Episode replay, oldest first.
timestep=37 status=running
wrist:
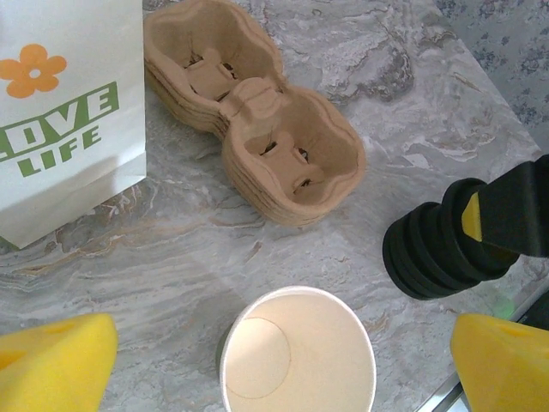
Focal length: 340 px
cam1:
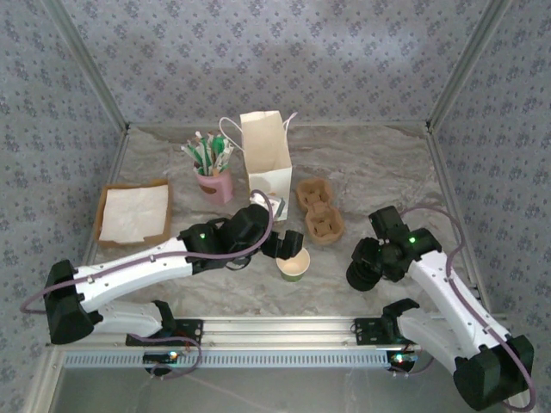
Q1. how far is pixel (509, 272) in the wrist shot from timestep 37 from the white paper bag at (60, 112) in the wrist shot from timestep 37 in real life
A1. 462 mm

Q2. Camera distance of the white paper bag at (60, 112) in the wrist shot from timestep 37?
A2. 160 mm

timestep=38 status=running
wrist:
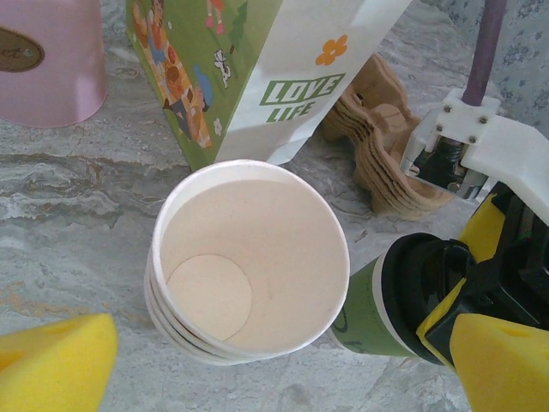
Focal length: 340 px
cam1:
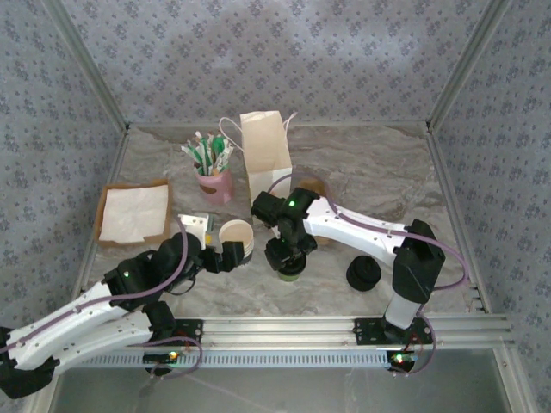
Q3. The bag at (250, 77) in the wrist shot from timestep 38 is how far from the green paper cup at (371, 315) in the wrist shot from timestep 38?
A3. 189 mm

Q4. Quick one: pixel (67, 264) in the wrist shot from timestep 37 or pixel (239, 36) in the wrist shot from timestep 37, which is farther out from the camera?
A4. pixel (239, 36) in the wrist shot from timestep 37

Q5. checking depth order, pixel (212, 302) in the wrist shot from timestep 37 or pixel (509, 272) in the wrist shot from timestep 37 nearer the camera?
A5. pixel (212, 302) in the wrist shot from timestep 37

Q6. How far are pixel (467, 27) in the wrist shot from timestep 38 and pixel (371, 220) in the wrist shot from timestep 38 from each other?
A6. 656 mm

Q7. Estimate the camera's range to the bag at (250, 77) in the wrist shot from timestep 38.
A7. 211 mm

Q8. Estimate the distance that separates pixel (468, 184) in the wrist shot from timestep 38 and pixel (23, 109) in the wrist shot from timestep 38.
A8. 326 mm

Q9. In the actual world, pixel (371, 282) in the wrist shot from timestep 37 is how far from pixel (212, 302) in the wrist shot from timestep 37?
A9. 157 mm

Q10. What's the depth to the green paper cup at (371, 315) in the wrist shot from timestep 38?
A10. 252 mm

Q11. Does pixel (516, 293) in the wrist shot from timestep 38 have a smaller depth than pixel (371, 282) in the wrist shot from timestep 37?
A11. yes

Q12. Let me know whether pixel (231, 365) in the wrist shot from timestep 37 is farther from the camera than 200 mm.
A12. yes

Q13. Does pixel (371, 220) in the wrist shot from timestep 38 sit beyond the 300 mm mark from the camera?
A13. yes

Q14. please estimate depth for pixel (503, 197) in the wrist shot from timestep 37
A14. 218 mm

